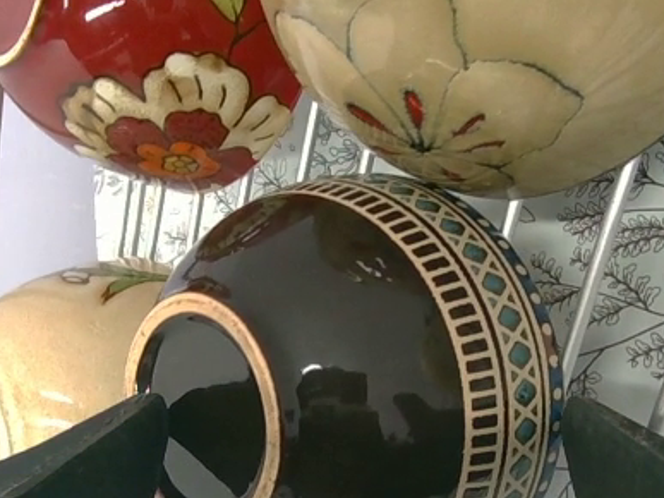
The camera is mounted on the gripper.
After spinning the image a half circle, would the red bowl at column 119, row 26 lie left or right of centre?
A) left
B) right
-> B) right
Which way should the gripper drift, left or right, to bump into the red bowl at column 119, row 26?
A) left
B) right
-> A) left
